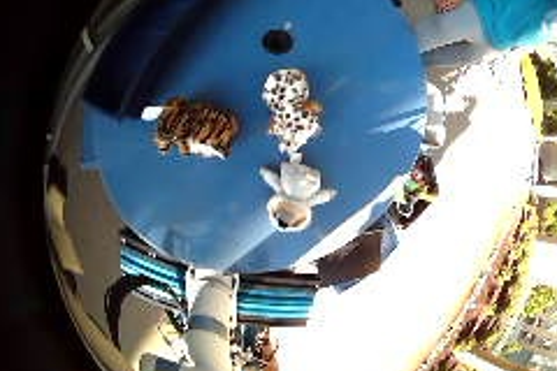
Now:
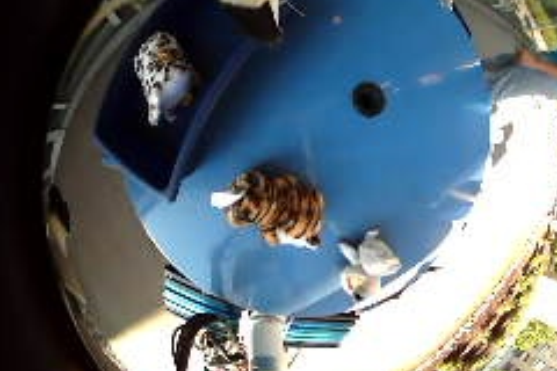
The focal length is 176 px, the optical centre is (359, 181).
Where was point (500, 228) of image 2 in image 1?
[480, 197]
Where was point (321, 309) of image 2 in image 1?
[260, 262]
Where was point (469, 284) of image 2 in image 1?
[462, 257]
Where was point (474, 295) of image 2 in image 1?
[470, 269]
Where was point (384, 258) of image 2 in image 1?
[305, 175]
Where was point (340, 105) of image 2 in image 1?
[250, 48]
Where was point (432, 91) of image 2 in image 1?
[343, 33]
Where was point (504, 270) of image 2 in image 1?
[495, 238]
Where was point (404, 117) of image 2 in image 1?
[315, 52]
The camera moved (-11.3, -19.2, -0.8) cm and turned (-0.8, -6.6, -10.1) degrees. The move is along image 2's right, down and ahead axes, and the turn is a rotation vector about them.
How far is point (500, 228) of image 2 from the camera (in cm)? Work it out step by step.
Same point in image 1: (480, 197)
Lens distortion: too large to triangulate
Depth by eye ≈ 290.1 cm
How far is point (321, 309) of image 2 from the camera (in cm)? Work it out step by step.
Same point in image 1: (260, 262)
Lens distortion: too large to triangulate
Depth by eye ≈ 38.3 cm
